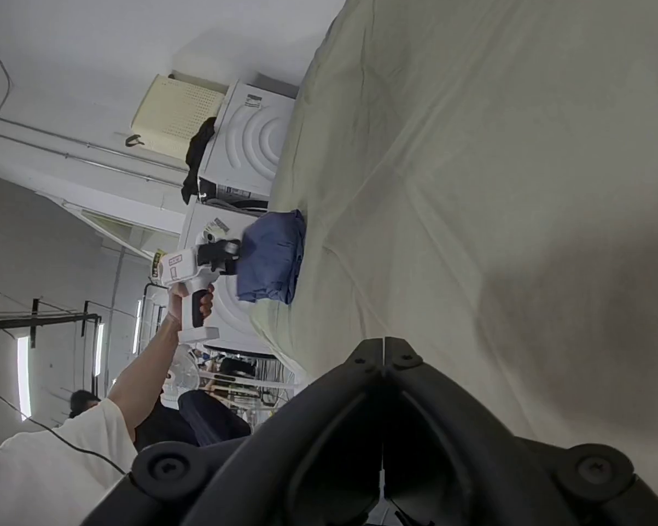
Give the 3D distance separating the surface at (371,396) and the surface at (394,182). Give it in inches.
7.6 in
Who is nearer to the camera, the surface at (421,226) or the surface at (184,302)?
The surface at (421,226)
What's the length of the vector from the surface at (184,302) to the surface at (523,371), in inches?
26.2 in
What's the range from the camera to the surface at (293,28), in inches?
43.2 in
